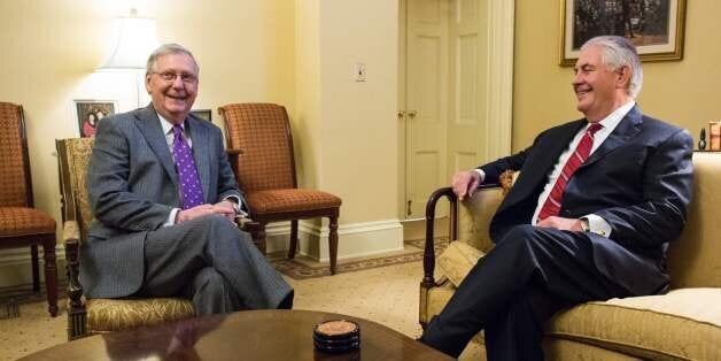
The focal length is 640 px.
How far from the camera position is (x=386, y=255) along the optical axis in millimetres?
3992

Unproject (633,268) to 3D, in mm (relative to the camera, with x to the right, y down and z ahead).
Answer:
(781, 251, 1840)

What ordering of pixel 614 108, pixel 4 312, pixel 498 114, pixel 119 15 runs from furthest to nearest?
pixel 498 114, pixel 119 15, pixel 4 312, pixel 614 108

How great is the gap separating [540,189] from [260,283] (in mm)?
1044

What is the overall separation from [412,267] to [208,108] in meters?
1.52

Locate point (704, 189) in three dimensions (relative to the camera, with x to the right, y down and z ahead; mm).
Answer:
(1085, 27, 2027)

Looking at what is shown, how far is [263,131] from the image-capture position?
3744 mm

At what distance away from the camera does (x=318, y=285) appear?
3.38 meters

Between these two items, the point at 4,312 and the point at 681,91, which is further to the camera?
the point at 681,91

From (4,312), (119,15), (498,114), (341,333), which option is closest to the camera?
(341,333)

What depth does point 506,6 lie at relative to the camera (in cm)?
444

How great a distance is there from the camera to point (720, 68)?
337 centimetres

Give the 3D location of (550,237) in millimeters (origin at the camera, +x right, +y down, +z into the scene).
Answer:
(538, 161, 1821)

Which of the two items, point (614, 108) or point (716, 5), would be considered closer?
point (614, 108)

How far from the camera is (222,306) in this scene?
1897mm

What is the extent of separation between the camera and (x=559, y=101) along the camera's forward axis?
4.19m

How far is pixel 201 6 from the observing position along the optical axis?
3.72 meters

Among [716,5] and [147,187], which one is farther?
[716,5]

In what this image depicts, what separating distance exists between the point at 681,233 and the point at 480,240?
0.67m

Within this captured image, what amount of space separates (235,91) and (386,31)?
99 centimetres

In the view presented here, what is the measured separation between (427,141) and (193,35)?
2.16 m

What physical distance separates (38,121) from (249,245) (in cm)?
197

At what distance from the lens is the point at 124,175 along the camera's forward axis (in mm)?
2129
